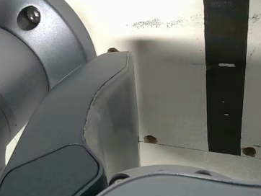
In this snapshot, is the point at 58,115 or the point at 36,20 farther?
the point at 36,20

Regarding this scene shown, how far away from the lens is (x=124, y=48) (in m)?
0.159

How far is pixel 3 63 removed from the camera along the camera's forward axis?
13.7 cm

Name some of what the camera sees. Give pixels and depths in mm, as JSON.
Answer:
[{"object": "straight black tape strip", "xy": [226, 15], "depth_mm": 129}]

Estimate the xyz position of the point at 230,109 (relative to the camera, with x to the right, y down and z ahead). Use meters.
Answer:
(0.057, 0.006, 0.162)

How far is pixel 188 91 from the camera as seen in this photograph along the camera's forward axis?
0.538 feet

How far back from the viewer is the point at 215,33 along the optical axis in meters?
0.136

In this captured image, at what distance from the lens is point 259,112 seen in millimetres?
157

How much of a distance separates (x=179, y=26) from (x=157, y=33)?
0.041 ft

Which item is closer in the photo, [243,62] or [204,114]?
[243,62]

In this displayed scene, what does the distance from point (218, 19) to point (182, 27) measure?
1.8 centimetres

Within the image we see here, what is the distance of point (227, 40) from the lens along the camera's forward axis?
0.448 ft

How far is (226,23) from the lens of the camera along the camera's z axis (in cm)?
13.1

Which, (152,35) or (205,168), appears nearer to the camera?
(152,35)

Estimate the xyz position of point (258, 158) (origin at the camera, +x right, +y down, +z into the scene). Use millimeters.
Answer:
(81, 38, 180)

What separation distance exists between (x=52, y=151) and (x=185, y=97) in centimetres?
10.8

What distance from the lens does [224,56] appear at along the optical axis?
0.142m

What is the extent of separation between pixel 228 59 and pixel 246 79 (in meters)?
0.015
